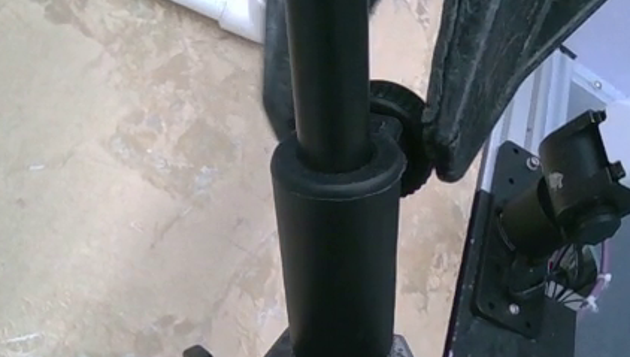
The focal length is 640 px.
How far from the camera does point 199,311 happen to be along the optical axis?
1.430 ft

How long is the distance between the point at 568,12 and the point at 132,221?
1.209ft

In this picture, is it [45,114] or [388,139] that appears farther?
[45,114]

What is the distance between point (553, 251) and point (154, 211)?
1.078ft

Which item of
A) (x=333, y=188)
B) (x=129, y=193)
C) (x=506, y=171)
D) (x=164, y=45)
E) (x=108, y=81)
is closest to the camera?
(x=333, y=188)

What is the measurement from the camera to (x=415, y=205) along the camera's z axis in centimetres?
56.2

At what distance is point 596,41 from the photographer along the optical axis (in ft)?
2.457

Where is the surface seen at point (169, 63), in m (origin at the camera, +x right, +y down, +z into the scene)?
(-0.111, -0.088, 0.525)

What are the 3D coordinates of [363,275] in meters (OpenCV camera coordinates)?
(0.007, 0.015, 0.096)

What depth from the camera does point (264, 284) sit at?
18.35 inches

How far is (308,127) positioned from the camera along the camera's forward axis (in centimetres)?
8.7

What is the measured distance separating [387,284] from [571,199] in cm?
42.2

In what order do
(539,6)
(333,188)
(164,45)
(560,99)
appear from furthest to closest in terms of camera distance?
(560,99), (164,45), (539,6), (333,188)

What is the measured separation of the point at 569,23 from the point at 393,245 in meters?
0.067

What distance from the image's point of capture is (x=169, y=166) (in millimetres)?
481

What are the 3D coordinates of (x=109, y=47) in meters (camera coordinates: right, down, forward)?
(-0.152, -0.097, 0.509)

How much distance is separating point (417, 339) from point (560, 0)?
40.1 centimetres

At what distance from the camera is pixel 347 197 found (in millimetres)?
87

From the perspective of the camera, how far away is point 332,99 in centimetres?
8.4

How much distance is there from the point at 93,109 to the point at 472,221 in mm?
327

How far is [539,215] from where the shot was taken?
0.524 meters

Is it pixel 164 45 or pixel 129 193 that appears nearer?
pixel 129 193

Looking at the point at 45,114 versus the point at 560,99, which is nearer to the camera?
the point at 45,114
